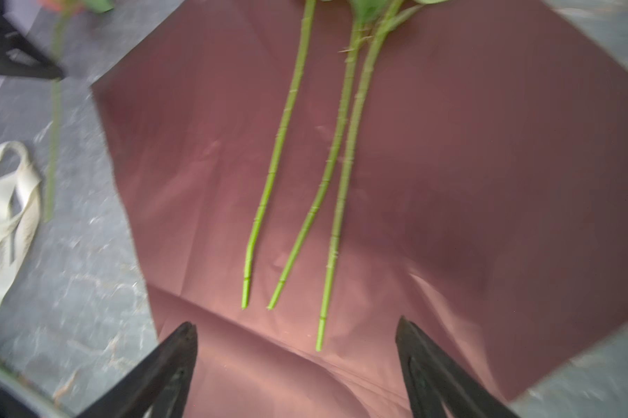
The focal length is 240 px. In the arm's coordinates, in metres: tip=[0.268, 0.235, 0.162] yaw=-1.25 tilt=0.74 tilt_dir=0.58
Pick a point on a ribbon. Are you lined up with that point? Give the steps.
Ribbon: at (28, 213)
Where the gripper would land, going straight down: (326, 292)
Offset right in the image ≈ -0.417 m
Offset up in the image ≈ 0.092 m
Image right, in the arm's axes = (cos(yaw), sin(yaw)) = (cos(-1.25), sin(-1.25)) = (0.315, -0.949)
Image up, in the arm's axes = (-sin(yaw), cos(yaw)) = (0.949, 0.315)
Move = offset right * image right + offset up * image up = -0.417 * (0.315, -0.949) + 0.092 * (0.949, 0.315) = (-0.044, 0.425) m
Target = tip + move = (0.268, 0.235) + (-0.044, 0.425) = (0.224, 0.660) m
Distance to move = sqrt((-0.044)^2 + 0.425^2) = 0.427 m
Lined up (within 0.02 m)? 0.427 >= 0.02, so no
